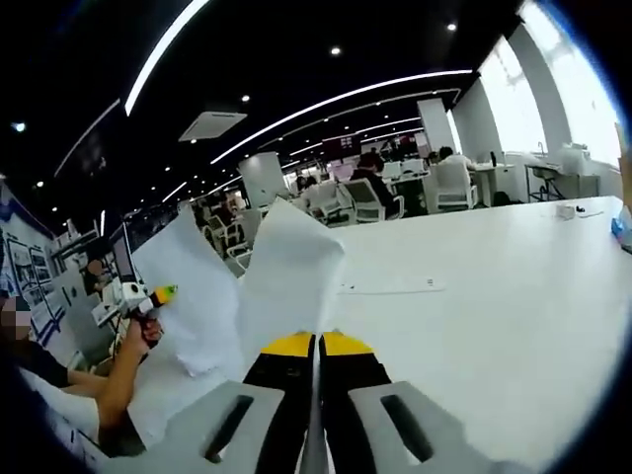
**the white tabletop at (474, 286) vs the point at (372, 220), which is further away**
My answer is the point at (372, 220).

**depth of the point at (171, 376)
Answer in centimeters.**
Close to 30.7 cm.

**Find the distance between the point at (380, 190) and the camera. Answer in centimeters.**
I'd estimate 203.7 cm.

**Need the farther of the point at (479, 254) and the point at (471, 342) from the camera.**
the point at (479, 254)

**Identify whichever of the point at (465, 230) and the point at (247, 157) lies farther from the camera.**
The point at (247, 157) is the more distant one.

